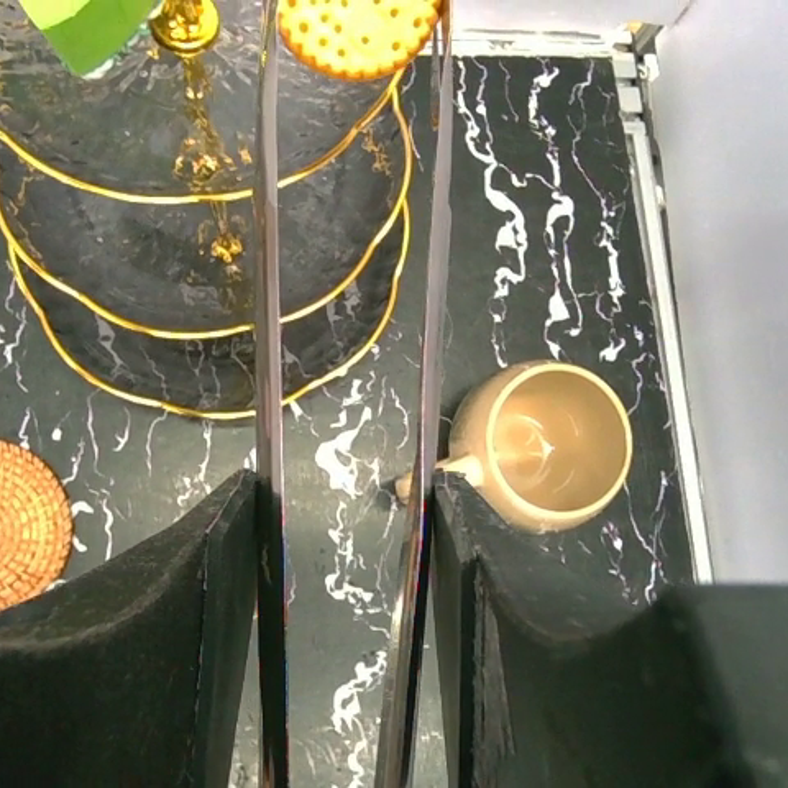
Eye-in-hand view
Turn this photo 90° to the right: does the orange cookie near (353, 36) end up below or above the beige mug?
above
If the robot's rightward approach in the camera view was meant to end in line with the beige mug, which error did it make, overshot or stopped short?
stopped short
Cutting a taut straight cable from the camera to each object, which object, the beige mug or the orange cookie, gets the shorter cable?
the orange cookie
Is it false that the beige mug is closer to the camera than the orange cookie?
yes
